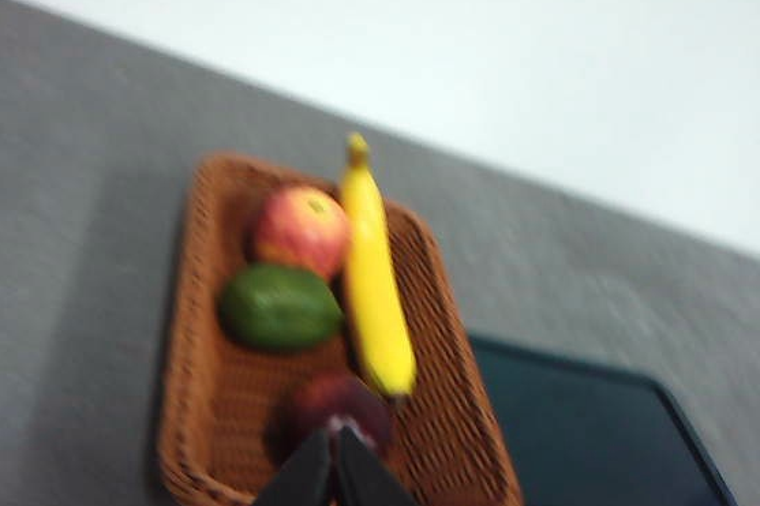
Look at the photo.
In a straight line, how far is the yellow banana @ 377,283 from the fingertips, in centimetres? About 32.4 centimetres.
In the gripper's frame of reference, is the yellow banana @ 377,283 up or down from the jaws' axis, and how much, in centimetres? Down 7.4 centimetres.
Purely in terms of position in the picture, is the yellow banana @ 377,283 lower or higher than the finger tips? Higher.
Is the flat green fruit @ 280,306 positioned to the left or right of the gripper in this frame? Left.
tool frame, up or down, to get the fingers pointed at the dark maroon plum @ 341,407 Down.
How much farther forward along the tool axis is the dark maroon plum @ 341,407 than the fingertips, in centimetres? About 18.6 centimetres.
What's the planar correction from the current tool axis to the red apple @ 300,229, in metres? Left 0.023 metres, down 0.032 metres.
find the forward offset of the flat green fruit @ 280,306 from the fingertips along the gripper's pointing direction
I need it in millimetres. About 248 millimetres.
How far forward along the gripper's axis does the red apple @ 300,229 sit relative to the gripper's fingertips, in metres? About 0.304 metres.
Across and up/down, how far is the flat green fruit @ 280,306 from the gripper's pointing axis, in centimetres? Left 3.4 centimetres, down 6.6 centimetres.
